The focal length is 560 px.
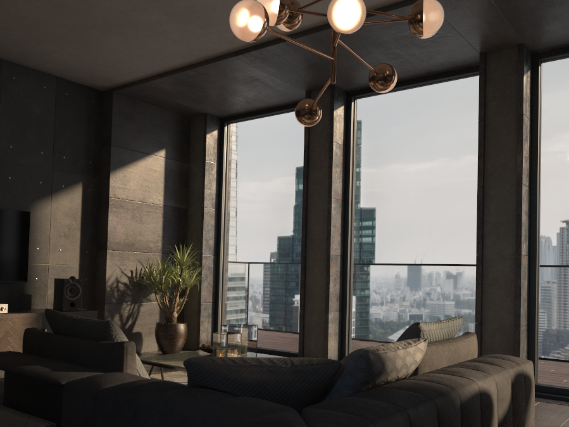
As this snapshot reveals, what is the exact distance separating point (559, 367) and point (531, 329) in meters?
0.38

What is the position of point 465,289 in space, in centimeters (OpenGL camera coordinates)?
(171, -72, -525)

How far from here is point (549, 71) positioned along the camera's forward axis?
5033mm

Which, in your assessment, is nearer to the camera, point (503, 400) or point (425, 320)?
point (503, 400)

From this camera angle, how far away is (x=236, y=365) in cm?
178

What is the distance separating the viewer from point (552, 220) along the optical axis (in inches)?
191

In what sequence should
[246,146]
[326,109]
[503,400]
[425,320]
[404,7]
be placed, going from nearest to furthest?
1. [503,400]
2. [404,7]
3. [425,320]
4. [326,109]
5. [246,146]

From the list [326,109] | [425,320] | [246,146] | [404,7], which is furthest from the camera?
[246,146]

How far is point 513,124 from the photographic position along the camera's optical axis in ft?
16.1

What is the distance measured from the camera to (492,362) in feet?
8.38

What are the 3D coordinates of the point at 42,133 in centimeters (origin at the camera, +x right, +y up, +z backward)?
(-256, 83, -600)

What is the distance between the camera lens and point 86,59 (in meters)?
5.67

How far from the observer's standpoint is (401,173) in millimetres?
5793

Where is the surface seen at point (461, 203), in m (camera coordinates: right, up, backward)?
(1.69, 0.09, -5.37)

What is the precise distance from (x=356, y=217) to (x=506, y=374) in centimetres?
369

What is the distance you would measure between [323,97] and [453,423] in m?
4.74

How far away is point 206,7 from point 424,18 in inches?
83.3

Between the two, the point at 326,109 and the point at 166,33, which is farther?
the point at 326,109

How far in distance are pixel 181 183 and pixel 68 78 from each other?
181cm

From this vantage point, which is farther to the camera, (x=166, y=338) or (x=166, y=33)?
(x=166, y=338)

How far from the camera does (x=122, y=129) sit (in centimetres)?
658

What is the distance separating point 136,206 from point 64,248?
0.97m

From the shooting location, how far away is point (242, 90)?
20.8 feet
